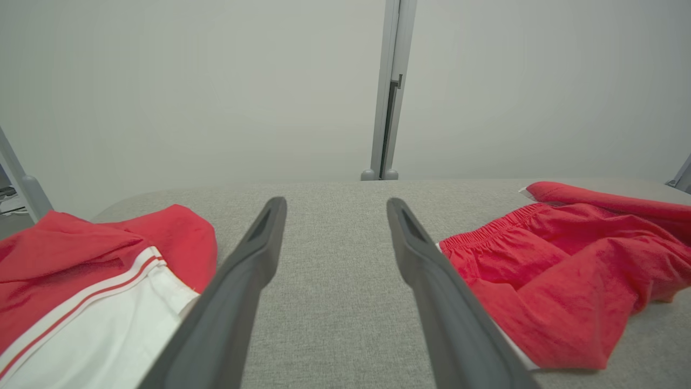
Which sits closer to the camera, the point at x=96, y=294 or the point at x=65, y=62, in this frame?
the point at x=96, y=294

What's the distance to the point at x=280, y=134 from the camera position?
68.8 cm

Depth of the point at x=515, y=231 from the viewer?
25.8 cm

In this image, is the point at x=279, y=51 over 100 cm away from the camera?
no

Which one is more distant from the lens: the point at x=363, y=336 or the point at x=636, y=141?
the point at x=636, y=141

